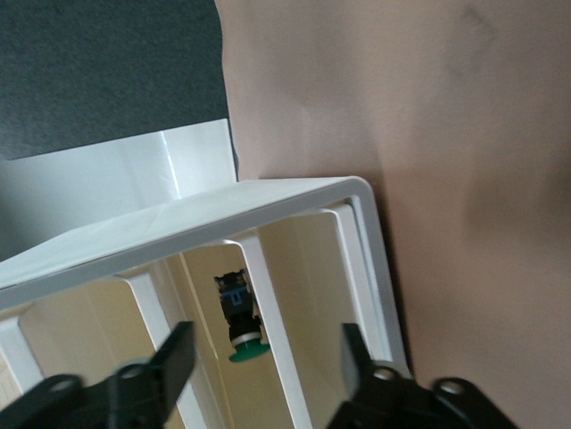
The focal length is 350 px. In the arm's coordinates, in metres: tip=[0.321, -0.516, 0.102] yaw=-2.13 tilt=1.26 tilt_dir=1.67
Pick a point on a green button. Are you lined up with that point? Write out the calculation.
Green button: at (240, 317)
Spot straight below the gripper: (447, 277)
Gap right in the image ≈ -0.106 m
Gap up in the image ≈ -0.123 m
Image right, in the arm's axes = (cos(yaw), sin(yaw)) = (cos(-2.13), sin(-2.13)) = (-0.531, -0.848)
Image up, in the arm's axes = (-sin(yaw), cos(yaw)) = (0.848, -0.531)
Move = gap right * image right + gap up * image up = -0.106 * (-0.531, -0.848) + (-0.123) * (0.848, -0.531) = (-0.048, 0.155) m
New position = tip + move = (0.321, -0.516) + (-0.048, 0.155) = (0.273, -0.361) m
Length of the move = sqrt((-0.048)^2 + 0.155^2) = 0.162 m
Lined up (within 0.02 m)? 0.162 >= 0.02, so no
